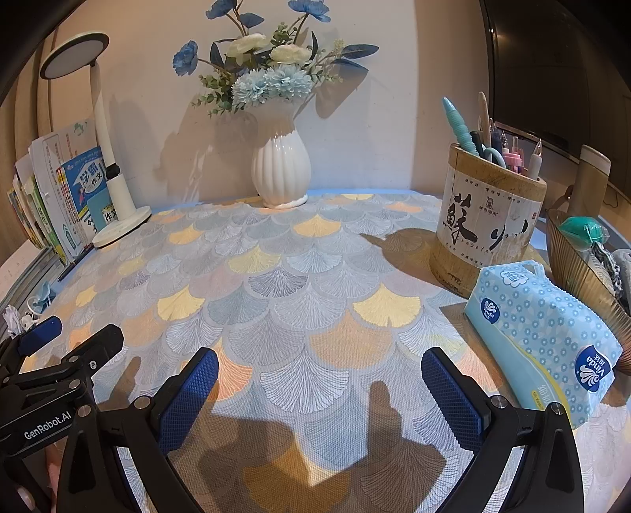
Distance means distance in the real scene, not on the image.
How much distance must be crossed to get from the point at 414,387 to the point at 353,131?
0.393 metres

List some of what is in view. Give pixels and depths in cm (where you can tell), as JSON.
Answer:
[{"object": "bamboo pen holder", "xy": [489, 221], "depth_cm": 14.6}, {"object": "patterned cloth", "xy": [308, 276], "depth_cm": 22.8}, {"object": "light blue tissue pack", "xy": [544, 336]}]

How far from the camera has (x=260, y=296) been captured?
0.210 metres

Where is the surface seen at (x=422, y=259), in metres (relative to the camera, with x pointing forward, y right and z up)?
(0.239, 0.109, 0.021)

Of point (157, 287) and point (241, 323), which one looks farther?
point (157, 287)

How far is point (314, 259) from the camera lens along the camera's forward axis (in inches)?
9.73

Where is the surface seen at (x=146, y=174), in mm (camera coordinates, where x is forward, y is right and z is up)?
(407, -384, 234)

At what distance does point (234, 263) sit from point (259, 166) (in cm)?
15.8

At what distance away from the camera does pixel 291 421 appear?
126 millimetres

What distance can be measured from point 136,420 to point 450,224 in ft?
0.755

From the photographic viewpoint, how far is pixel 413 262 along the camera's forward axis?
0.236 metres

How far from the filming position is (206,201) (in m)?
0.440

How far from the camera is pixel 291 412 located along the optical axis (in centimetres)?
13.0

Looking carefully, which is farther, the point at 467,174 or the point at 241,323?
the point at 241,323

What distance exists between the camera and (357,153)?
1.270 feet

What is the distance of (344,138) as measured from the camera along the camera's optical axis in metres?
0.370

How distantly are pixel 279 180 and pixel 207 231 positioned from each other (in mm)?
125

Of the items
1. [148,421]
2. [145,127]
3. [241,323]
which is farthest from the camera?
[145,127]
